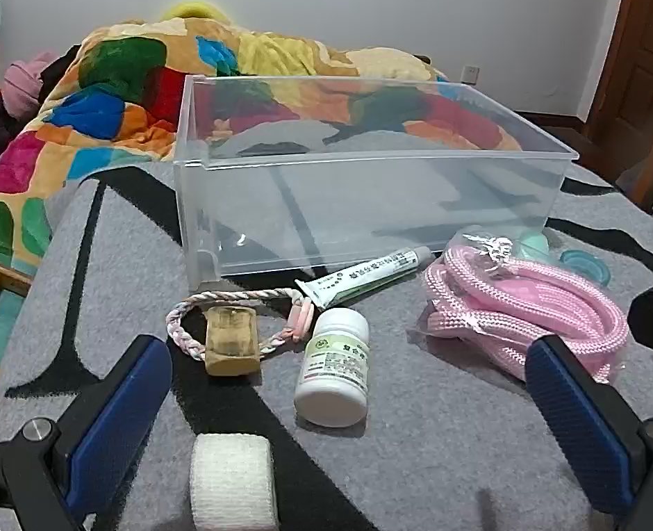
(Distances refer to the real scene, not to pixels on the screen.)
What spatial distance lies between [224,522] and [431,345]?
0.446 ft

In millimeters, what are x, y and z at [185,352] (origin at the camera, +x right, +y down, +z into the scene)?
(-66, 42, 191)

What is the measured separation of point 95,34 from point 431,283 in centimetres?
81.8

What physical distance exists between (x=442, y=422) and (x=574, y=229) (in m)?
0.222

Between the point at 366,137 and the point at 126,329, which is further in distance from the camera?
the point at 366,137

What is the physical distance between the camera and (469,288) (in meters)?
0.210

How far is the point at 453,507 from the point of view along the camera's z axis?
0.141 meters

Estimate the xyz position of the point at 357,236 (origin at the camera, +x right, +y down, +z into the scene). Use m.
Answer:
(0.018, -0.017, 0.244)

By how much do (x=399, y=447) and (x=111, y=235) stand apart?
0.213 m

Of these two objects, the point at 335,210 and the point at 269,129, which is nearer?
the point at 335,210

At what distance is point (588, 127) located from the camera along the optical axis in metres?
2.111

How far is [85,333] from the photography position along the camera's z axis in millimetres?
192

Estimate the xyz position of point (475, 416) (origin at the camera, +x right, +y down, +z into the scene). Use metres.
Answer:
(0.066, 0.070, 0.176)

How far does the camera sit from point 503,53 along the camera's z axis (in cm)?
182.1

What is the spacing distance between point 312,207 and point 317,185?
0.046 ft

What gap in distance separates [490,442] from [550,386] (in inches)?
3.47

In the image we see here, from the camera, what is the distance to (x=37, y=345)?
180mm

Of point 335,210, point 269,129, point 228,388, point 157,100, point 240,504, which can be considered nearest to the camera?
point 240,504

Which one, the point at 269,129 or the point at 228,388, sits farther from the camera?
the point at 269,129

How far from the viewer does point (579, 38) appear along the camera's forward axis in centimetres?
181.9

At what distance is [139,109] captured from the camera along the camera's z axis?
2.038 ft

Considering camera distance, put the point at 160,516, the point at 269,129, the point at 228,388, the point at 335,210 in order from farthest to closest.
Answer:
1. the point at 269,129
2. the point at 335,210
3. the point at 228,388
4. the point at 160,516

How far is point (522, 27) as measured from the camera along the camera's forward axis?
1.728 metres
